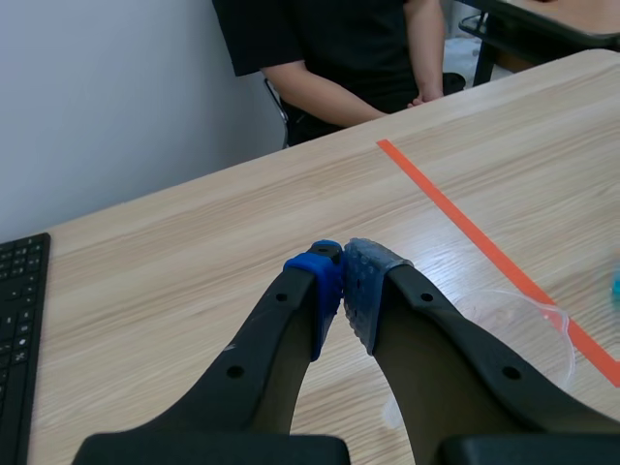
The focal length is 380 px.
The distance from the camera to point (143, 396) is 0.378m.
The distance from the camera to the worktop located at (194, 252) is 0.503m.
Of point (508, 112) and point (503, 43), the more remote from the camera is point (503, 43).
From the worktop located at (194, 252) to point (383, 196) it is 0.269m.
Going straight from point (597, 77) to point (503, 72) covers 0.922m.
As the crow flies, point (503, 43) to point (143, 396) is 1.395m.
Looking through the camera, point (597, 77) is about 0.690m away.
